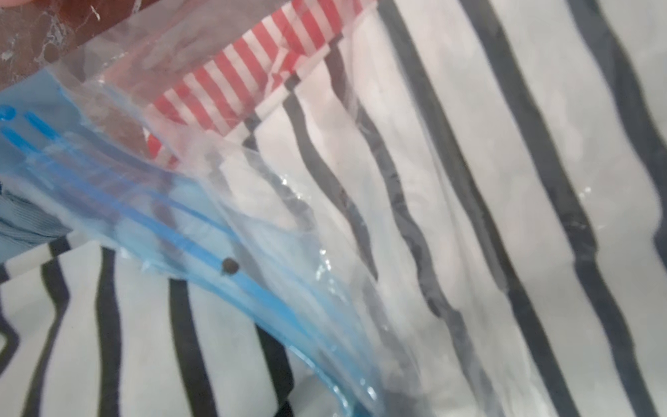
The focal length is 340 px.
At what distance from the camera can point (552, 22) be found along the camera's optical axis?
73mm

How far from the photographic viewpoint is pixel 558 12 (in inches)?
2.82

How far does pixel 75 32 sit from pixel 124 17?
5.3 centimetres

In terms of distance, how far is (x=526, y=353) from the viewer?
101 mm

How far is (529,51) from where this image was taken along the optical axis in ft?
0.25

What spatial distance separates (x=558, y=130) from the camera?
0.08 m

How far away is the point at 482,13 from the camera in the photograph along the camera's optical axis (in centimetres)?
7.9

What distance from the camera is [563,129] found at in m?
0.08

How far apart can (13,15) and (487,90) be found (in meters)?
0.37

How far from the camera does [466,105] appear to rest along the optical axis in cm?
8.7

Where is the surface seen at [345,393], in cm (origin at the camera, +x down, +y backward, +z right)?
(4.2, -8.3, 0.4)

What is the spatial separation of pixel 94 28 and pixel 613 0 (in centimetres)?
28.6

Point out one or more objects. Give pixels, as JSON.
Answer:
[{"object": "blue zip strip", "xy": [42, 141]}]

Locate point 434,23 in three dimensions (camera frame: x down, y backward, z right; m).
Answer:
(-0.045, -0.084, 0.027)
